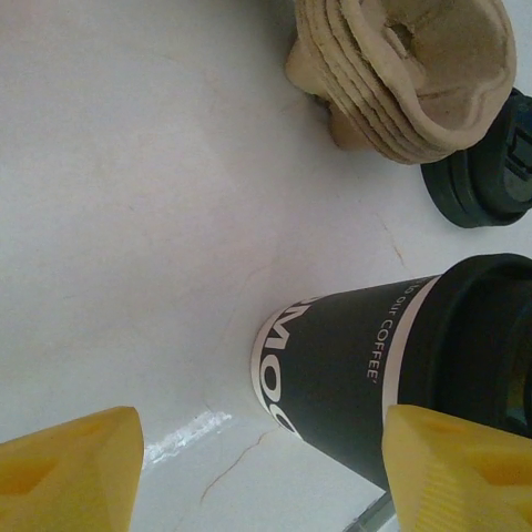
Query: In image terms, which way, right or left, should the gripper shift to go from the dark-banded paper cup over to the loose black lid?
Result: right
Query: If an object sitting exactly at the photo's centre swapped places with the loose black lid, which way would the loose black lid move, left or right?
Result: left
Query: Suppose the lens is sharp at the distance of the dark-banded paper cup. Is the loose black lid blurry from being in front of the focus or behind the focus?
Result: behind the focus
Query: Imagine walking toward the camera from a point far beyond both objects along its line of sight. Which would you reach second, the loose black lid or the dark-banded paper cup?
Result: the dark-banded paper cup
